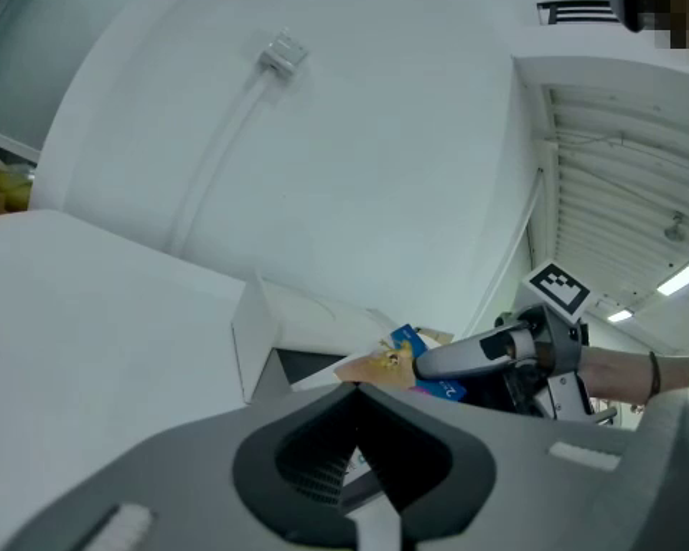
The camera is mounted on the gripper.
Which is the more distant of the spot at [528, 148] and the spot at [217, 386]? The spot at [528, 148].
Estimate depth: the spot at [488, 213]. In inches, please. 44.3in.
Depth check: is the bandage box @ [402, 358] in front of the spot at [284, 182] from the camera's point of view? Yep.
